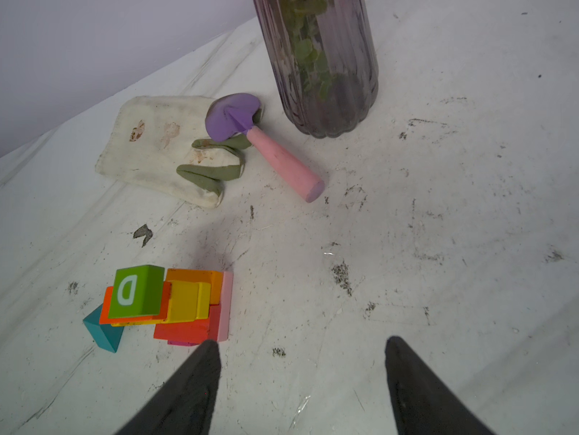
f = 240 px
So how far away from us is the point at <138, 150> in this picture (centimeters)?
Approximately 35.9cm
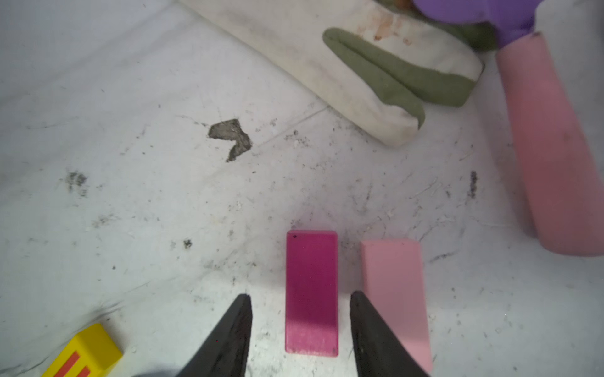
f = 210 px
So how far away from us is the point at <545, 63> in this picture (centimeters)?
Approximately 9.9cm
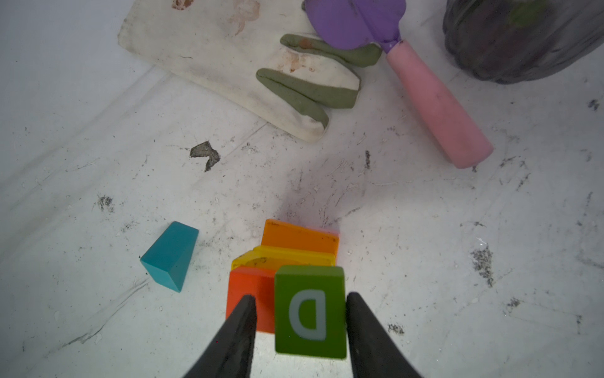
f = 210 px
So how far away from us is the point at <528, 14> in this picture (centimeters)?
Approximately 12.2cm
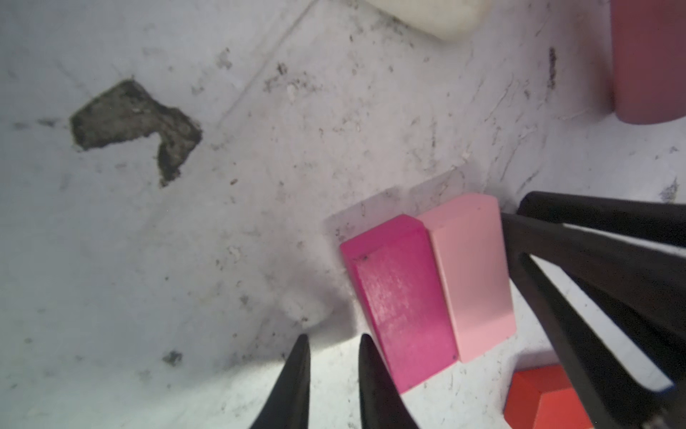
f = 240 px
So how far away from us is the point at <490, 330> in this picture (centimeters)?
Approximately 9.9cm
